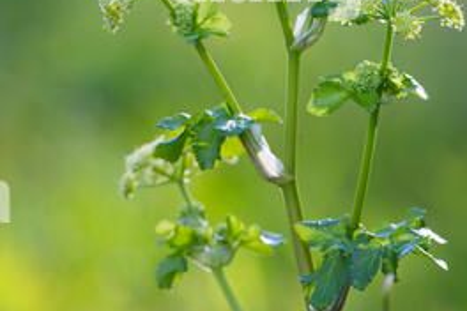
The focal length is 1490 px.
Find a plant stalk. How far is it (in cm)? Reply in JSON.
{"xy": [370, 140], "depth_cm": 62.5}
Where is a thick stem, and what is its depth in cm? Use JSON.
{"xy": [292, 163], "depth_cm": 64.3}
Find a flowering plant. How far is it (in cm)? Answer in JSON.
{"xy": [243, 128], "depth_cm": 62.1}
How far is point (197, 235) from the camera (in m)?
0.67
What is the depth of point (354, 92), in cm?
62.6
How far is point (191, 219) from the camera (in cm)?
67.5
